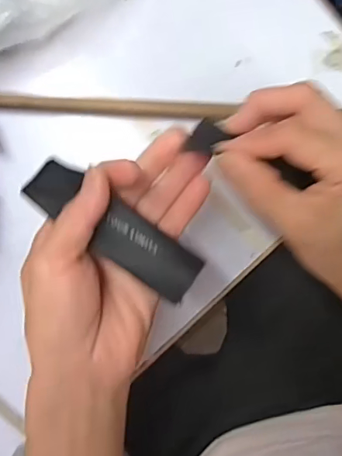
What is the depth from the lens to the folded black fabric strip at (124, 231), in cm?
26.4
